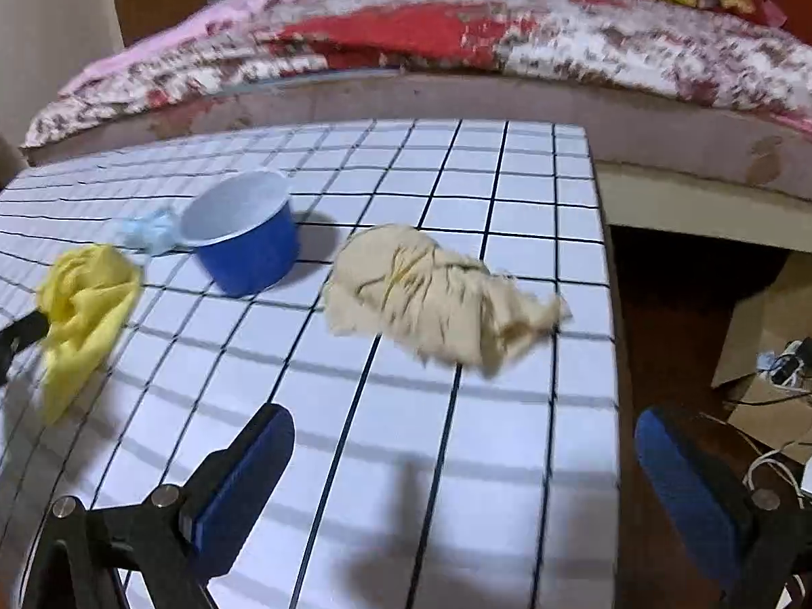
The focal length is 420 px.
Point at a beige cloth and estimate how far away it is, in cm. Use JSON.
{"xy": [439, 295], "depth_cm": 18.8}
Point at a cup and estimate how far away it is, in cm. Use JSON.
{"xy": [246, 241], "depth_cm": 21.5}
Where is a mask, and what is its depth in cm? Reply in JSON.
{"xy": [151, 230], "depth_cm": 26.5}
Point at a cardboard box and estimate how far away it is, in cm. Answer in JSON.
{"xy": [792, 336], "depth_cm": 65.0}
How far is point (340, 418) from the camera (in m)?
0.18
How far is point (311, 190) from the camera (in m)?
0.32
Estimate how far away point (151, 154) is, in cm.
43.1
